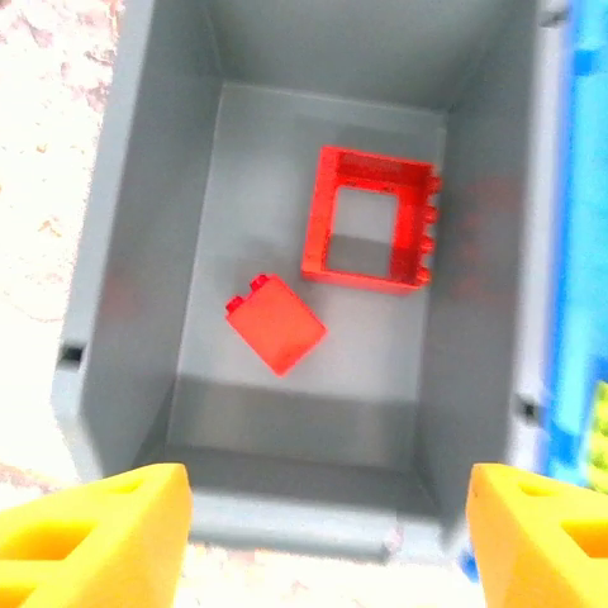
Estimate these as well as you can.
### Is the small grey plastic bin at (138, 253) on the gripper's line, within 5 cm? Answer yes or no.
No

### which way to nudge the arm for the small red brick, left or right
It's left for the small red brick.

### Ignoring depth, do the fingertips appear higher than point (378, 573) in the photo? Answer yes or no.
Yes.

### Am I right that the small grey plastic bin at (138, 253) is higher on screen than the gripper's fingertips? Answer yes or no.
Yes.

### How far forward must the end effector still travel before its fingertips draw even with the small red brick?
13.9 cm forward.

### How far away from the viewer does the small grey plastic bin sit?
Around 18.1 cm.

